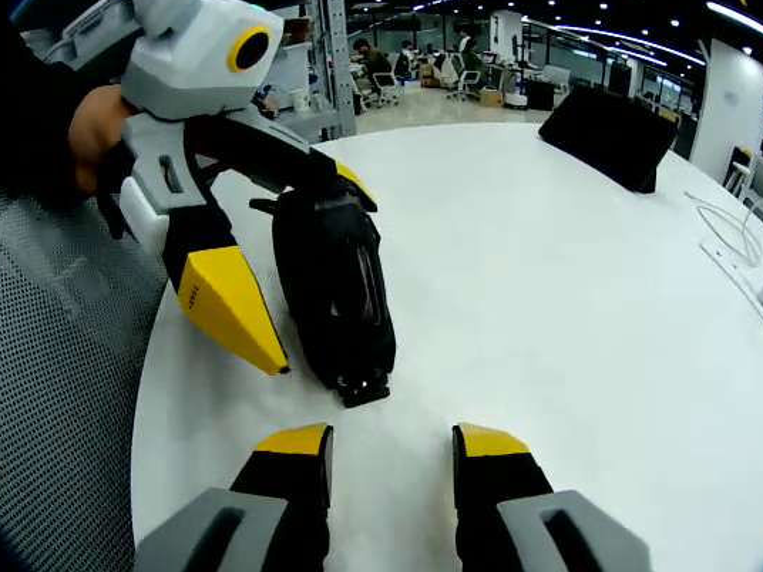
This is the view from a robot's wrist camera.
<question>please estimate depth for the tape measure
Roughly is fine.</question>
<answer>12cm</answer>
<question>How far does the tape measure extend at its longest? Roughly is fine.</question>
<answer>11cm</answer>
